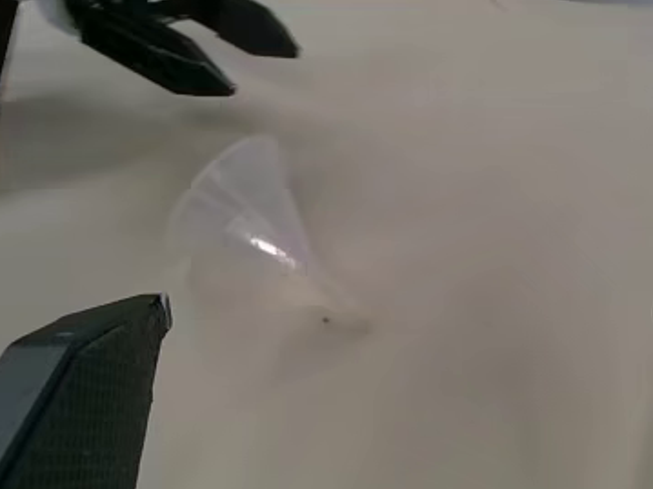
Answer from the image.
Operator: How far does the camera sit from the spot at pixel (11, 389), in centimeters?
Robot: 7
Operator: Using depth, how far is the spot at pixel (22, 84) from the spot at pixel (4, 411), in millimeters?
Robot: 416
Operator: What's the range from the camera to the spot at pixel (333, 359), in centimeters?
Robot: 27
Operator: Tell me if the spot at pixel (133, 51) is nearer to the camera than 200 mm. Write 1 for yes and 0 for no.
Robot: 0
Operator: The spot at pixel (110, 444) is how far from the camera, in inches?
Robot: 3
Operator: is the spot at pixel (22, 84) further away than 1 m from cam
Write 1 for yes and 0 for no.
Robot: 0
